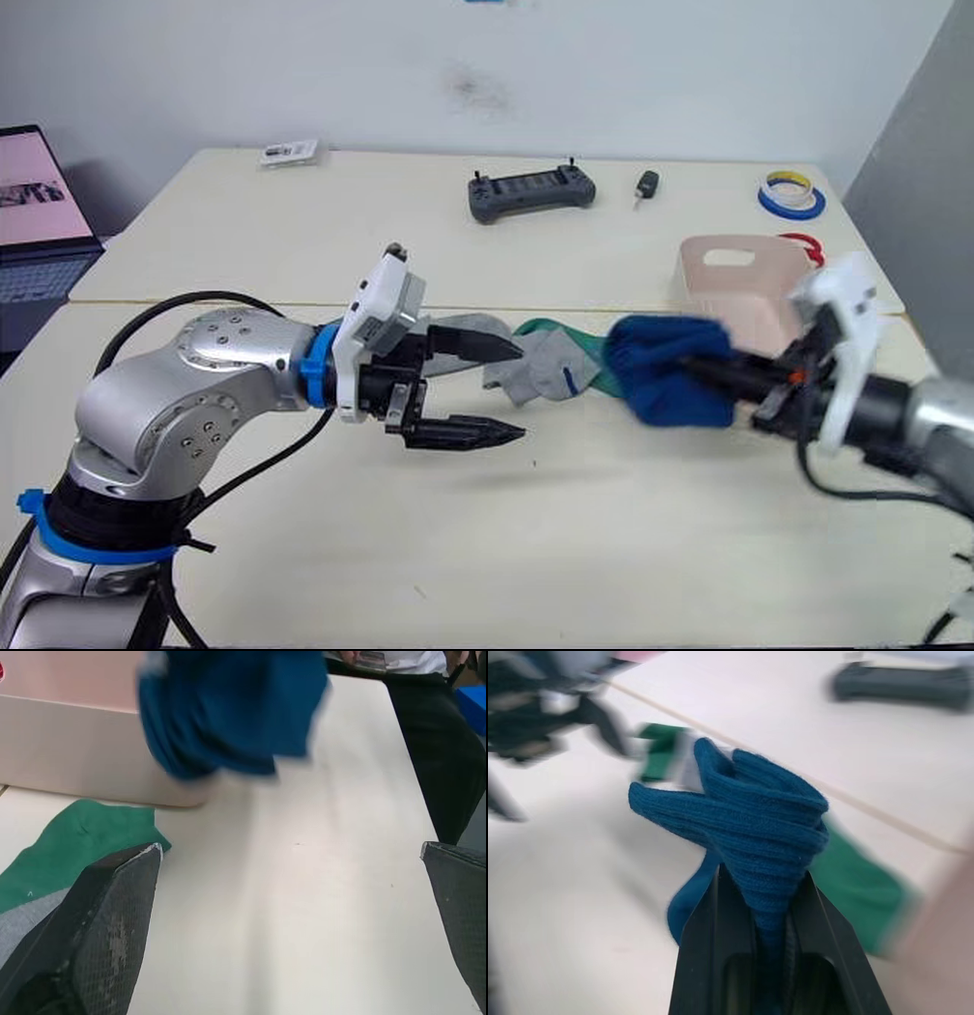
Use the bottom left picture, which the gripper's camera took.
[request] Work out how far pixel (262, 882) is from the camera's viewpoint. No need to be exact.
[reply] 29 cm.
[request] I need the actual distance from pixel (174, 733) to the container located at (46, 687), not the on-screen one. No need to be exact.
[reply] 31 cm.
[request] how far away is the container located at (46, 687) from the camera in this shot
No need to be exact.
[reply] 41 cm.
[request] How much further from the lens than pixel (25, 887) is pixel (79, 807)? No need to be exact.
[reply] 6 cm.
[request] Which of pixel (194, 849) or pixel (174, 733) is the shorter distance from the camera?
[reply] Pixel (174, 733).
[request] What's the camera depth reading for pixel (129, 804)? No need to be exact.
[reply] 33 cm.
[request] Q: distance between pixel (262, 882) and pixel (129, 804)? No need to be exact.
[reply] 13 cm.
